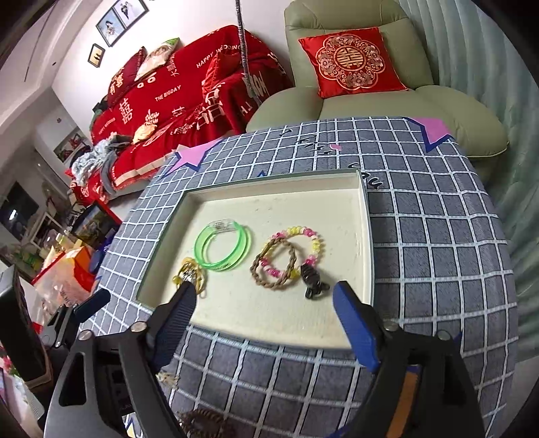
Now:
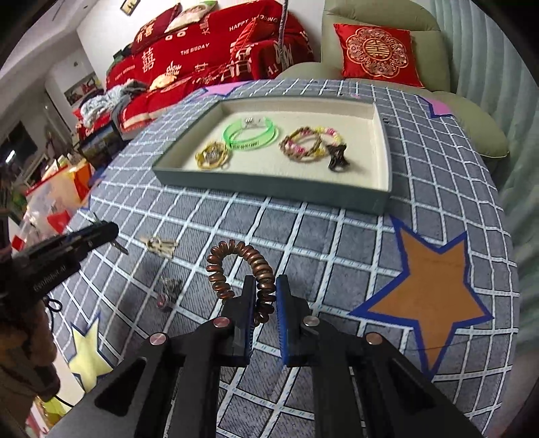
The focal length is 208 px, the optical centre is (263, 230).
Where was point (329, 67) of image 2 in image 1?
[305, 89]
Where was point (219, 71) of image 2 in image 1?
[195, 117]
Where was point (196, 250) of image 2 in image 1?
[195, 386]
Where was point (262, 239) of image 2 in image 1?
[247, 382]
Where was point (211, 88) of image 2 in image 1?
[183, 153]
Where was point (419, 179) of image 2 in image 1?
[414, 280]
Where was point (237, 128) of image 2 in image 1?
[208, 235]
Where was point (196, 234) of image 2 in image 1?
[192, 371]
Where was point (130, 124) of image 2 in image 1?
[121, 182]
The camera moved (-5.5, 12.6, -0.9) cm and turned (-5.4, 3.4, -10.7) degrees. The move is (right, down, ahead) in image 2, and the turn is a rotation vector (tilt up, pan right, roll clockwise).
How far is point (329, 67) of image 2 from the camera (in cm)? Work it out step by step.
In image 1: (305, 89)
Lens distortion: too large to triangulate
Estimated depth ≈ 70.4 cm
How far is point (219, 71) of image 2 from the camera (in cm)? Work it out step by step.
In image 1: (195, 117)
Lens distortion: too large to triangulate
Estimated depth ≈ 94.8 cm
